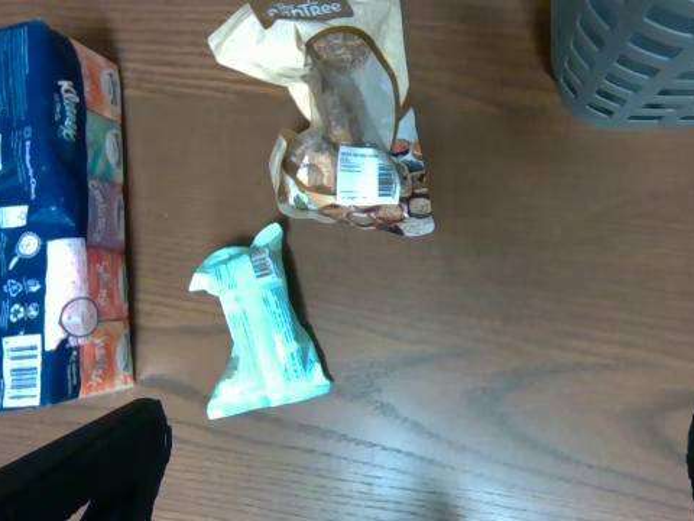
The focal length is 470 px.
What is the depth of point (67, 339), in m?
0.310
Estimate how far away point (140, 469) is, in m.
0.083
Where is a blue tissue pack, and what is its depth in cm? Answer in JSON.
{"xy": [52, 217], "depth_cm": 31.6}
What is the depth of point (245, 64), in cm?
34.4
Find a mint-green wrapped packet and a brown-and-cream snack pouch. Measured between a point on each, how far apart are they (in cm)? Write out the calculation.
Mint-green wrapped packet: at (259, 332), depth ≈ 32.1 cm
Brown-and-cream snack pouch: at (346, 130), depth ≈ 32.8 cm
Difference in the image plane ≈ 15.1 cm
Depth difference = 32.8 - 32.1 = 0.7 cm
Total distance = √(difference in the image plane² + depth difference²) = √(15.1² + 0.7²) = 15.1 cm
